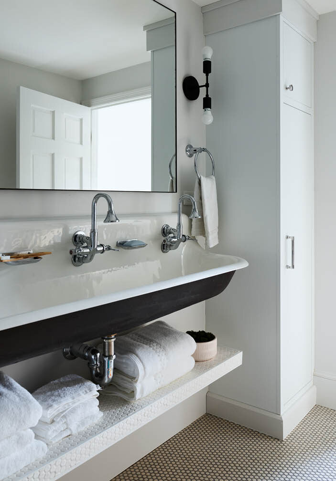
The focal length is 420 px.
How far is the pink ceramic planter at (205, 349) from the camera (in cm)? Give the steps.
Edge pixels: (215, 337), (195, 361)
Actual size: about 14.3 cm
Size in pixels = sqrt((215 - 195)^2 + (361 - 337)^2) = 31 px
Depth = focal length * actual size / size in pixels = 420 * 14.3 / 31 = 193.7 cm
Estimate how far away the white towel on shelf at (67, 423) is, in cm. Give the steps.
Edge pixels: (36, 437), (99, 408)
Actual size: about 20.8 cm
Size in pixels = sqrt((99 - 36)^2 + (437 - 408)^2) = 69 px
Depth = focal length * actual size / size in pixels = 420 * 20.8 / 69 = 126.6 cm
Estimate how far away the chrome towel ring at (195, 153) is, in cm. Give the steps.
Edge pixels: (187, 144), (214, 176)
Actual size: about 21.7 cm
Size in pixels = sqrt((214 - 187)^2 + (176 - 144)^2) = 42 px
Depth = focal length * actual size / size in pixels = 420 * 21.7 / 42 = 217.0 cm
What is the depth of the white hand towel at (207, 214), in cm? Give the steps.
Edge pixels: (204, 176), (204, 247)
Actual size: about 36.7 cm
Size in pixels = 247 - 176 = 71 px
Depth = focal length * actual size / size in pixels = 420 * 36.7 / 71 = 217.1 cm
